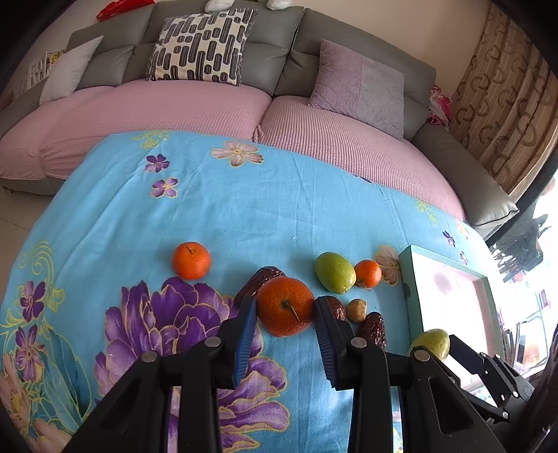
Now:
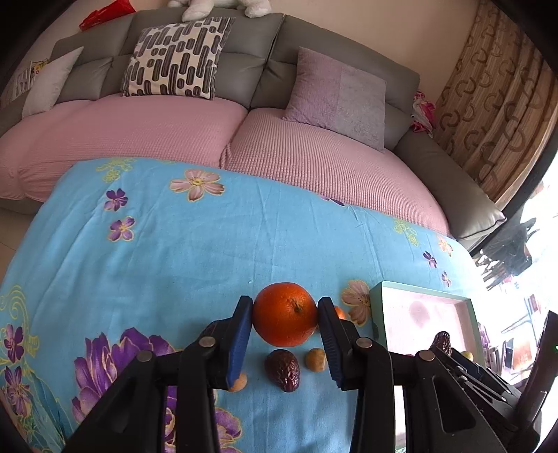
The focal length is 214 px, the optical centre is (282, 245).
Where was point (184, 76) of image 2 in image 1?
[211, 62]
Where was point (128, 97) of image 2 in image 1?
[154, 81]
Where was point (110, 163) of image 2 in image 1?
[147, 134]
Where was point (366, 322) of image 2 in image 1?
[397, 283]
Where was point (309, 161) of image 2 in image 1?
[337, 143]
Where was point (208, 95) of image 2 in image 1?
[234, 81]
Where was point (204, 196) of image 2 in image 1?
[246, 163]
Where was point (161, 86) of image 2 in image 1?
[188, 71]
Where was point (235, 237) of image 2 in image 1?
[277, 198]
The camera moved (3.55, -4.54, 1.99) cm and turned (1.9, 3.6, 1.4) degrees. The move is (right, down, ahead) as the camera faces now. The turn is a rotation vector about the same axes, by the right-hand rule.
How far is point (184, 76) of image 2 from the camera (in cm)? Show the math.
Same point in image 1: (211, 62)
Lens distortion: too large to triangulate
Estimated depth ≈ 50.5 cm
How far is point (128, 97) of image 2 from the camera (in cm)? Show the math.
Same point in image 1: (154, 81)
Lens distortion: too large to triangulate
Estimated depth ≈ 47.5 cm
